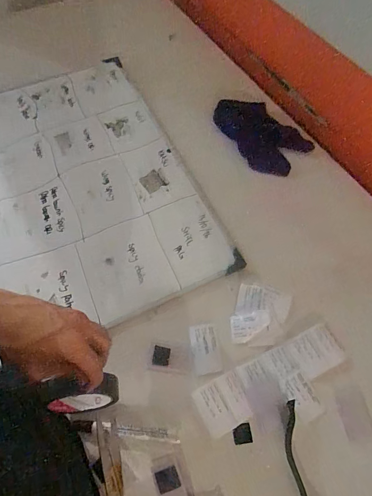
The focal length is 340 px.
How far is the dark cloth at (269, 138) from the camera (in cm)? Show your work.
Edge pixels: (217, 103), (291, 167)
True span: about 20.7 cm
Span in pixels = sqrt((291 - 217)^2 + (167 - 103)^2) = 98 px
Depth = focal length * true span / span in pixels = 340 * 20.7 / 98 = 71.8 cm
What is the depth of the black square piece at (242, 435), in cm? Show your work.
Edge pixels: (242, 423), (245, 444)
True span: about 2.9 cm
Span in pixels = sqrt((245 - 242)^2 + (444 - 423)^2) = 21 px
Depth = focal length * true span / span in pixels = 340 * 2.9 / 21 = 47.0 cm
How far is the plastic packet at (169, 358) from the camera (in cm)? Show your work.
Edge pixels: (149, 358), (188, 359)
True span: about 5.8 cm
Span in pixels = sqrt((188 - 149)^2 + (359 - 358)^2) = 39 px
Depth = focal length * true span / span in pixels = 340 * 5.8 / 39 = 50.6 cm
